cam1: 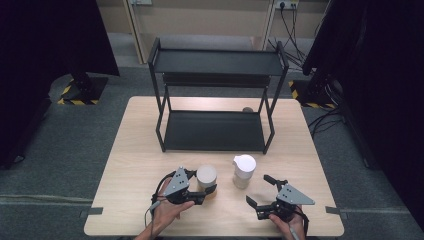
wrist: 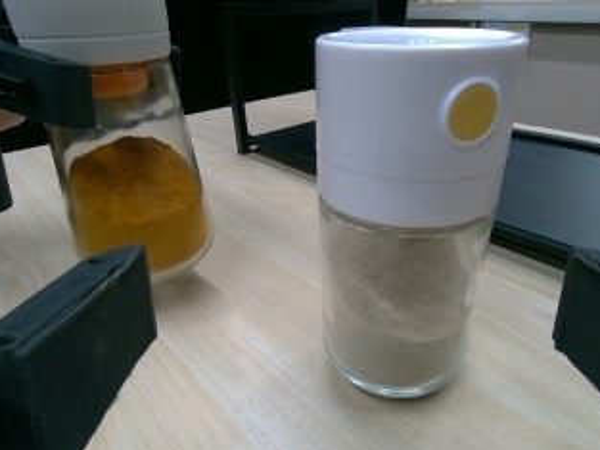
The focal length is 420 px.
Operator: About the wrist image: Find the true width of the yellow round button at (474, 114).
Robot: 14 mm
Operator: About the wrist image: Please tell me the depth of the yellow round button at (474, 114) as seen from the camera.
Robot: 110 mm
